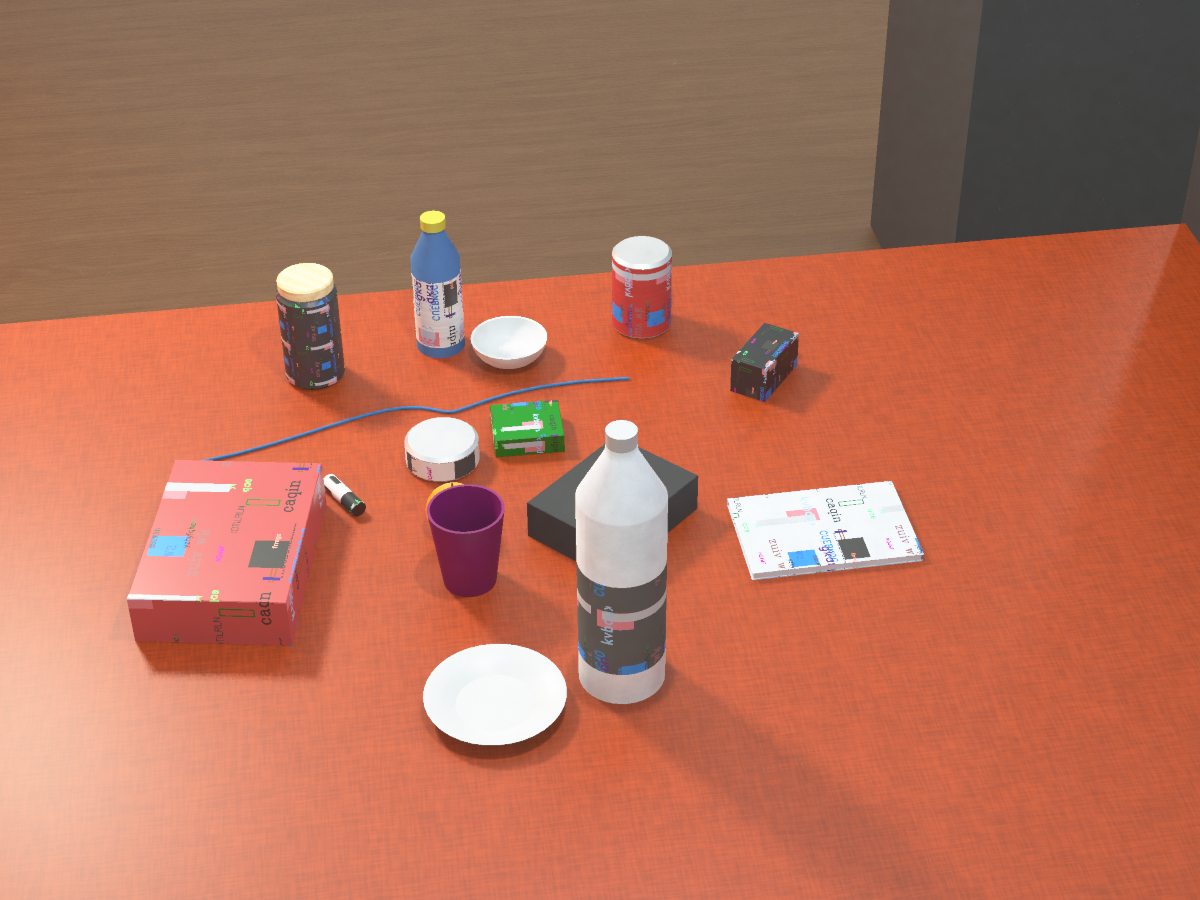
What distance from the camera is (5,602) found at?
216.6 centimetres

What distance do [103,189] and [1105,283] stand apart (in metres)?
2.281

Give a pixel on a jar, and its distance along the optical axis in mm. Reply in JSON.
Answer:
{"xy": [310, 326], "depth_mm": 2403}

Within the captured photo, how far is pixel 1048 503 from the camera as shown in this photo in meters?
2.283

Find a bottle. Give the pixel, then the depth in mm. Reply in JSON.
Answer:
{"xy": [437, 290], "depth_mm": 2456}

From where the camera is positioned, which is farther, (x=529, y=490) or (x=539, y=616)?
(x=529, y=490)

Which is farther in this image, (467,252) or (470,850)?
(467,252)

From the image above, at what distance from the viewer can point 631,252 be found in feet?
8.204

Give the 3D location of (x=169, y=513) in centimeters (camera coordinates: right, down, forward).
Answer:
(-46.2, 6.8, 218.7)

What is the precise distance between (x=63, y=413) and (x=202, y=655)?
479 millimetres

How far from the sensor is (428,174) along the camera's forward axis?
4.198 metres

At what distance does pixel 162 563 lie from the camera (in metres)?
2.122

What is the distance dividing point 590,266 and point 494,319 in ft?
4.612

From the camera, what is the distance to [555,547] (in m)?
2.222

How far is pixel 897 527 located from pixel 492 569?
0.450 metres

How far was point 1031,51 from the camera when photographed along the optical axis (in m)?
3.259

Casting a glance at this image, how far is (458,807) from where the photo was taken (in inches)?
76.01

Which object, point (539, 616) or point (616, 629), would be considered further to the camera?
point (539, 616)

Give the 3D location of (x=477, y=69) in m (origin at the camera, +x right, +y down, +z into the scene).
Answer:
(-0.275, -0.853, 4.565)
